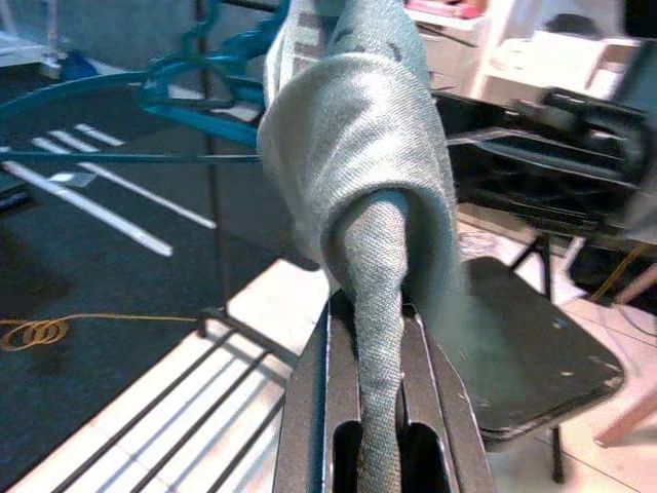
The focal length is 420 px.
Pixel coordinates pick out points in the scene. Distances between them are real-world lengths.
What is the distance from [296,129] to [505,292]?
0.820 meters

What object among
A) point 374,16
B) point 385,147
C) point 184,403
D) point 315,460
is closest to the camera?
point 315,460

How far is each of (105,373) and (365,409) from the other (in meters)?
1.090

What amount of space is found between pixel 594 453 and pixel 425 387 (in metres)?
1.251

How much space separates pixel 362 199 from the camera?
0.270 ft

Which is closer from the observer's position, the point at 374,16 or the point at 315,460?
the point at 315,460

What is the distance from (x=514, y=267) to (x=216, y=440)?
2.481 feet

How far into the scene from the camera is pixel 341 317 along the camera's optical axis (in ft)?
0.272

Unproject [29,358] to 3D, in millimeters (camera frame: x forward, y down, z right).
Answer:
(992, 263, -706)

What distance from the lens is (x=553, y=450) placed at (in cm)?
96.6

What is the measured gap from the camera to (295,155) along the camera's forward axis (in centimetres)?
11.6

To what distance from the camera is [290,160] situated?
119 mm

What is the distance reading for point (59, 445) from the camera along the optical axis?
2.815 feet

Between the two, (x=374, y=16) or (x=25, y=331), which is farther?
(x=25, y=331)

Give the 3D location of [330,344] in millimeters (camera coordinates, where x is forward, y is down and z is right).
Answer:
(78, 18, 0)

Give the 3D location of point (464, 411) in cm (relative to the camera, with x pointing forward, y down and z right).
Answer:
(6.9, 2.7, 2.2)

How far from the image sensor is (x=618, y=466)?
1.011m

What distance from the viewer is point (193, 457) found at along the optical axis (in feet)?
2.886

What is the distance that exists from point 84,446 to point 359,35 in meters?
1.021

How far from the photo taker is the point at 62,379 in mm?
962

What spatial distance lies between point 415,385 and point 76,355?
1.153m

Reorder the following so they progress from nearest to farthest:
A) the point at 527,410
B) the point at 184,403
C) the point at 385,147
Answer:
the point at 385,147 → the point at 527,410 → the point at 184,403

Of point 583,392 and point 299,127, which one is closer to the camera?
point 299,127
